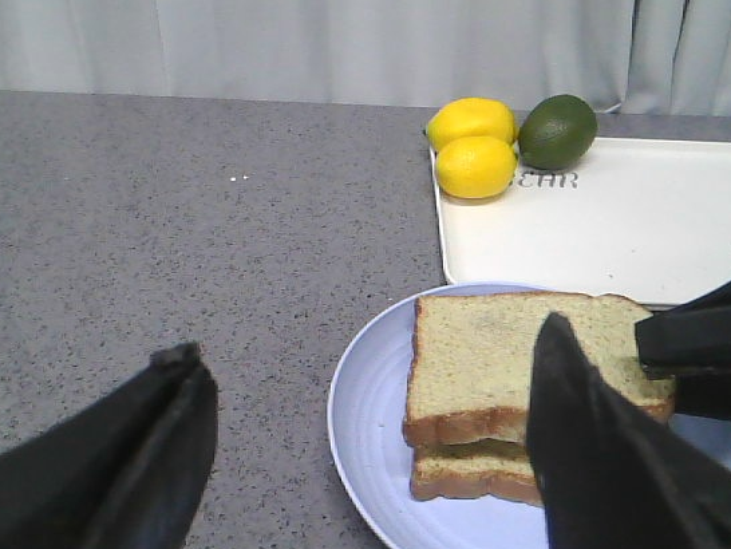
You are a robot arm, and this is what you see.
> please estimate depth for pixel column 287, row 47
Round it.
About 72 cm.
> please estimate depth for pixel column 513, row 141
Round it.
About 62 cm.
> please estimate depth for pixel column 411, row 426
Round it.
About 33 cm.
